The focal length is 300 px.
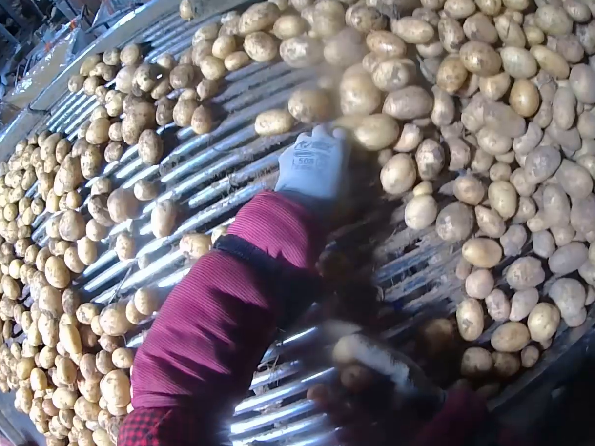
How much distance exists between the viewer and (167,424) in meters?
0.159

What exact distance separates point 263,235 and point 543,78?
0.420 meters

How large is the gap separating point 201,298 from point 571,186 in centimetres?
45.2

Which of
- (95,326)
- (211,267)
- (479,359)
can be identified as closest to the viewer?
(211,267)

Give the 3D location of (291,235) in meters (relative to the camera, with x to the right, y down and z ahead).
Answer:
(-0.006, 0.012, 0.283)

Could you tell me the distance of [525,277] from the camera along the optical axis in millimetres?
318

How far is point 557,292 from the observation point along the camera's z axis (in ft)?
1.008

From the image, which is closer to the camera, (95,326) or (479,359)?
(479,359)

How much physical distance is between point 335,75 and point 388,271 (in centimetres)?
29.7

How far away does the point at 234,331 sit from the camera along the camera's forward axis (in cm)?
24.3

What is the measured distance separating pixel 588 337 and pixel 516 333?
0.174 metres

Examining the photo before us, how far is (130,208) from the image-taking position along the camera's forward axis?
16.48 inches

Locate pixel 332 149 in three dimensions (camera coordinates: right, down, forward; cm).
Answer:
(3.9, -8.3, 33.0)

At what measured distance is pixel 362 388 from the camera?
26.0 cm

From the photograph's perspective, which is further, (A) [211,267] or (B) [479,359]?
(B) [479,359]

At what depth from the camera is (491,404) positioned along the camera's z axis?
1.017ft

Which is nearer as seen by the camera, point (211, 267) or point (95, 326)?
point (211, 267)

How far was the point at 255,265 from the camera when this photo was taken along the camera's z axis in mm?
276

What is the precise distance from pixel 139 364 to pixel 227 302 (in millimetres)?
101

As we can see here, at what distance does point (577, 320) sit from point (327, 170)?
1.402ft

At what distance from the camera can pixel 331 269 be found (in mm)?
387

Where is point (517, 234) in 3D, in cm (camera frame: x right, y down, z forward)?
(30.6, 1.3, 34.0)

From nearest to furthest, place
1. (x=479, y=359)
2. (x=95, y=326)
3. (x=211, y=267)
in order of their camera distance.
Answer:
(x=211, y=267)
(x=479, y=359)
(x=95, y=326)
